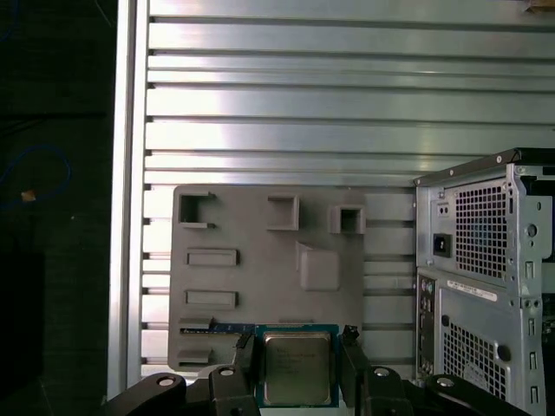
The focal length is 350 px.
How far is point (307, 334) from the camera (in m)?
0.152
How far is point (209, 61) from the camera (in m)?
0.406
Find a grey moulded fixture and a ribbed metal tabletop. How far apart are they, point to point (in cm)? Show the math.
Grey moulded fixture: at (260, 234), depth ≈ 39.2 cm
Ribbed metal tabletop: at (303, 87), depth ≈ 40.6 cm
Gap in the image plane ≈ 18.0 cm
Depth gap = 40.6 - 39.2 = 1.4 cm
Distance = √(gap in the image plane² + depth gap²) = √(18.0² + 1.4²) = 18.1 cm
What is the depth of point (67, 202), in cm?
123.6
